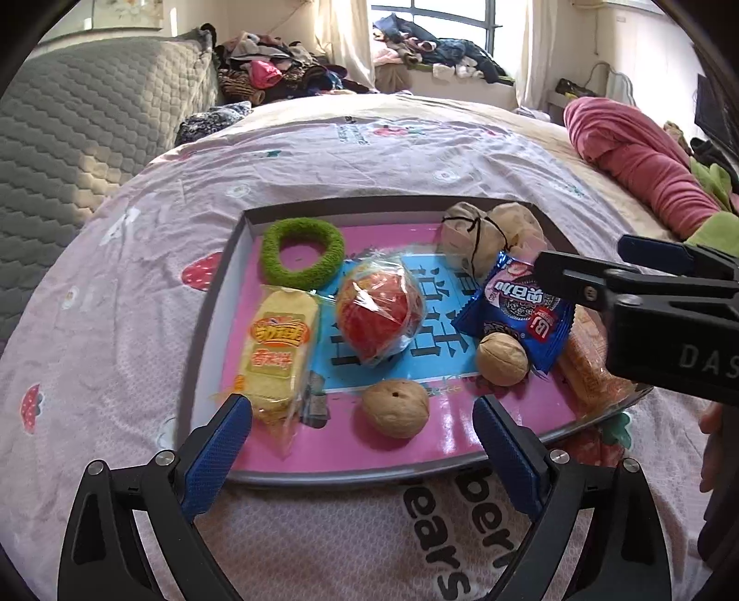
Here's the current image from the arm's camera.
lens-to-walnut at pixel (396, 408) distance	12.9 cm
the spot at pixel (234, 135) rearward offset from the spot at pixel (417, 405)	39.5 cm
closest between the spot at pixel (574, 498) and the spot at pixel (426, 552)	The spot at pixel (574, 498)
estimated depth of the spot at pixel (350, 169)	34.3 cm
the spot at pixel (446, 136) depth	47.9 cm
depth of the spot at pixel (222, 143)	50.0 cm
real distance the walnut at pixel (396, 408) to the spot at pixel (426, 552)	8.2 cm
